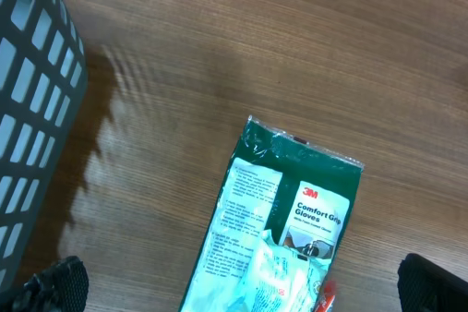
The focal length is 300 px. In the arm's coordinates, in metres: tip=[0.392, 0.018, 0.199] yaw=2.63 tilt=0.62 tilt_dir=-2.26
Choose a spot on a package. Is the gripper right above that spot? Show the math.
Package: at (286, 195)
Going straight down, the gripper lands at: (216, 231)
Offset right in the image ≈ 0.069 m
Offset up in the image ≈ 0.036 m
Image right, in the arm's axes = (cos(yaw), sin(yaw)) = (cos(2.63), sin(2.63)) = (-0.872, 0.490)
Image up, in the arm's axes = (-sin(yaw), cos(yaw)) = (-0.490, -0.872)
Move = offset right * image right + offset up * image up = 0.069 * (-0.872, 0.490) + 0.036 * (-0.490, -0.872) = (-0.078, 0.002) m
Goal = tip + move = (0.392, 0.018) + (-0.078, 0.002) = (0.314, 0.020) m
Distance to move = sqrt((-0.078)^2 + 0.002^2) = 0.078 m
Lined up (within 0.02 m)? 0.078 >= 0.02, so no
